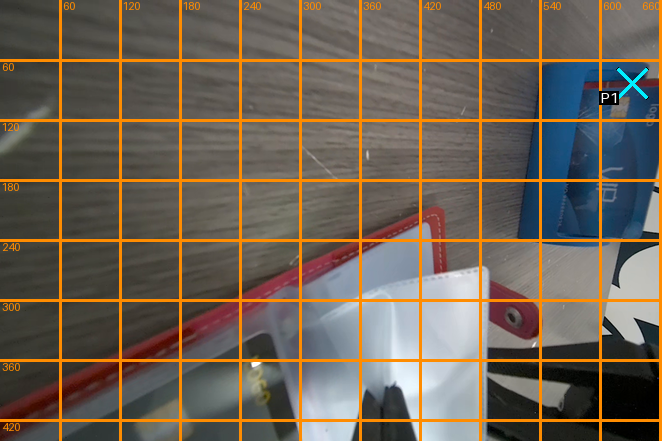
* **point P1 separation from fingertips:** 0.214 metres
